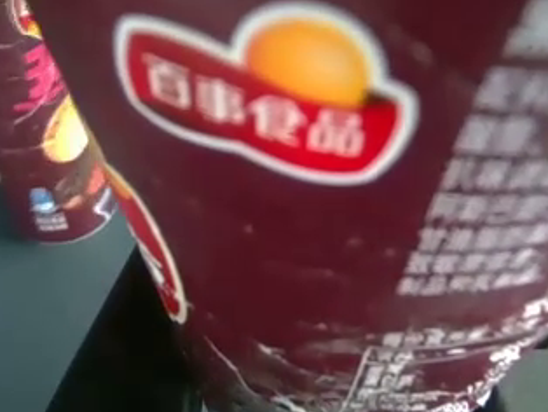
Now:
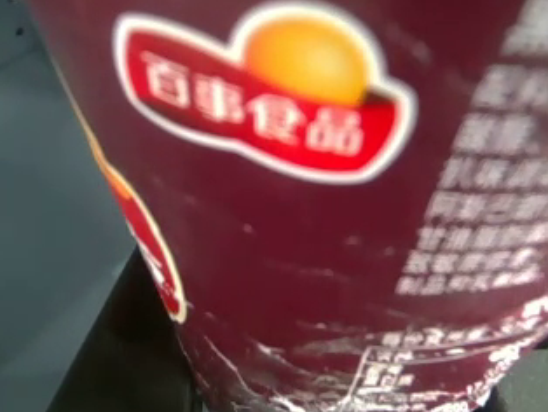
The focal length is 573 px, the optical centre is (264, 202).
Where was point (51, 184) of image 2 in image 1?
[35, 311]
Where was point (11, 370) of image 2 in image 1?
out of view
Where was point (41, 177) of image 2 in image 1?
[25, 305]
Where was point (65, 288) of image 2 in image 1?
out of view
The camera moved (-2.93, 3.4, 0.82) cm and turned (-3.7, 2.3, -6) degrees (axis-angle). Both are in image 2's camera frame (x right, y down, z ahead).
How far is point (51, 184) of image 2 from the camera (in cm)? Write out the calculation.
Same point in image 1: (35, 311)
Lens distortion: small
Corrected for the turn = (35, 311) rotated by (3.7, -2.3, 6) degrees = (2, 249)
Disparity in y = 249 - 184 = 65 px
Pixels from centre = 249 - 202 = 47 px
Depth = (focal length · move down - pixels from centre · move ahead) / disparity = (573 · 3.4 - 47 · 0.82) / 65 = (1948.2 - 38.54) / 65 = 1909.66 / 65 = 29.4 cm
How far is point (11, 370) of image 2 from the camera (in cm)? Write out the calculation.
Same point in image 1: out of view, so can't triangulate
Depth ≈ 23.1 cm
